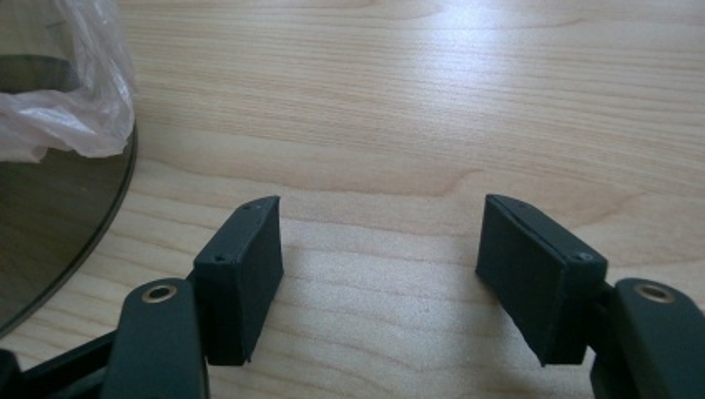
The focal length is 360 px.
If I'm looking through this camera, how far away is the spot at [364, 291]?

It's 0.105 m away.

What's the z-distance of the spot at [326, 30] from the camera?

About 0.169 m from the camera.

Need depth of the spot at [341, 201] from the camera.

Roughly 0.121 m from the viewpoint.

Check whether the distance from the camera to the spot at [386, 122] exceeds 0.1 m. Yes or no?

Yes.

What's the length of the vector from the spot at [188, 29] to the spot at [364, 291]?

approx 0.152 m

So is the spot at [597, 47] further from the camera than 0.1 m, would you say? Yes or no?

Yes.

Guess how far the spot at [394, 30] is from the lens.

Roughly 0.168 m from the viewpoint.

